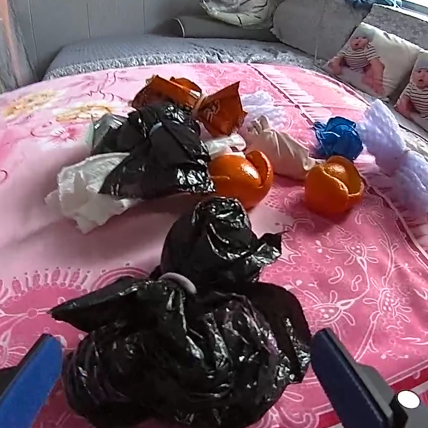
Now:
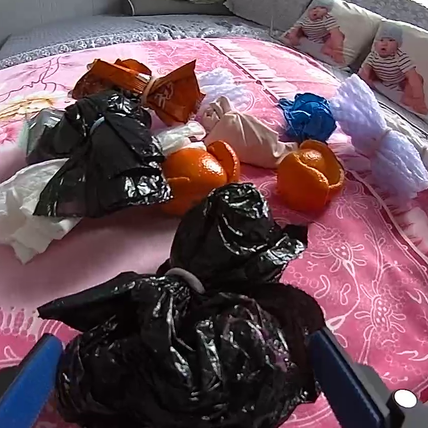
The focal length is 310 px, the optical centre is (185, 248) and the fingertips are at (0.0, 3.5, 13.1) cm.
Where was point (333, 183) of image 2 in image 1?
[352, 193]
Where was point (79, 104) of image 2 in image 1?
[141, 111]
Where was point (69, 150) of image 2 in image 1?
[131, 146]
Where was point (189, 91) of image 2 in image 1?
[233, 109]
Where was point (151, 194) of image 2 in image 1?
[197, 185]
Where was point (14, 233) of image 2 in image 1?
[78, 208]
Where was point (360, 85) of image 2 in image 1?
[383, 109]
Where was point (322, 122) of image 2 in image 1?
[349, 142]
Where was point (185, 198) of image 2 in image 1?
[226, 193]
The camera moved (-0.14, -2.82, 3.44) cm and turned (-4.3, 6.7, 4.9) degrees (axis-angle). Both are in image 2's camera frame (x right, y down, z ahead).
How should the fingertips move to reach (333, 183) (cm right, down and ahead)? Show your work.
Same point in image 1: (352, 193)
Lens distortion: too large to triangulate
Estimated depth: about 22.1 cm
Right of the camera: about 11.7 cm
Down from the camera: about -5.1 cm
Offset = (right, down, depth) - fingertips = (11.7, -5.1, 22.1) - (0.0, 3.5, 13.1) = (11.7, -8.6, 9.0) cm
Between the fingers? no
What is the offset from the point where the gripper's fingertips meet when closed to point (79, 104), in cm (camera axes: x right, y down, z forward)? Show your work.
Same point in image 1: (141, 111)
Lens distortion: too large to triangulate
Estimated depth: about 19.3 cm
Right of the camera: about -7.5 cm
Down from the camera: about -10.2 cm
Offset = (right, down, depth) - fingertips = (-7.5, -10.2, 19.3) - (0.0, 3.5, 13.1) = (-7.5, -13.7, 6.2) cm
Between the fingers? no
